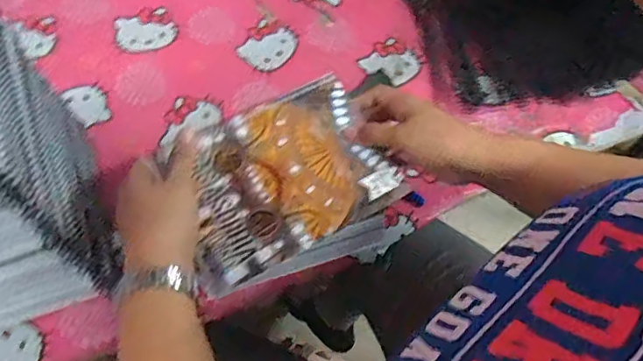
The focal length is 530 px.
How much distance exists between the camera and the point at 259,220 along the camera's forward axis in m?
0.474

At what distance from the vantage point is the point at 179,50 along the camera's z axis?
0.702 meters

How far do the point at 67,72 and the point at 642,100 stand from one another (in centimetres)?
74.3

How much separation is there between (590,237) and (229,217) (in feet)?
0.977

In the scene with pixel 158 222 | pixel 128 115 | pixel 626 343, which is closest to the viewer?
pixel 626 343

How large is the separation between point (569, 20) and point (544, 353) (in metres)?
0.649

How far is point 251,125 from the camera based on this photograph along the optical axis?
50.5 cm

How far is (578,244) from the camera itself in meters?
0.279

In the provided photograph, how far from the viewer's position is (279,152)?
1.633 feet

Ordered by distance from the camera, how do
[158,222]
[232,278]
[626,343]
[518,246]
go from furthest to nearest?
1. [232,278]
2. [158,222]
3. [518,246]
4. [626,343]

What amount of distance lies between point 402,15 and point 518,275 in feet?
1.802

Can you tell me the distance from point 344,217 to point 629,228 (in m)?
0.251

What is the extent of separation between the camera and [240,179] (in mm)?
488

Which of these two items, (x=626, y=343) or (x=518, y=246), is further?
(x=518, y=246)

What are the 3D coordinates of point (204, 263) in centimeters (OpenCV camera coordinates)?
(-10.3, 7.3, 46.4)

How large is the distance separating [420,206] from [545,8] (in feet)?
1.237

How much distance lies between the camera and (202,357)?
36.4 cm

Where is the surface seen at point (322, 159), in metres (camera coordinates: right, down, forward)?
(0.001, -0.019, 0.499)

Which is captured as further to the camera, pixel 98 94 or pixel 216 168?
pixel 98 94

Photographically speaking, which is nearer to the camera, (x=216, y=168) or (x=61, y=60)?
(x=216, y=168)

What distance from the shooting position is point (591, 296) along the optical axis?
0.824 ft

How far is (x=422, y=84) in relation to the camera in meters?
0.696

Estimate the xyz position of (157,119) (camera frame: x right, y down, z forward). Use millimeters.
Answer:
(-204, -75, 655)
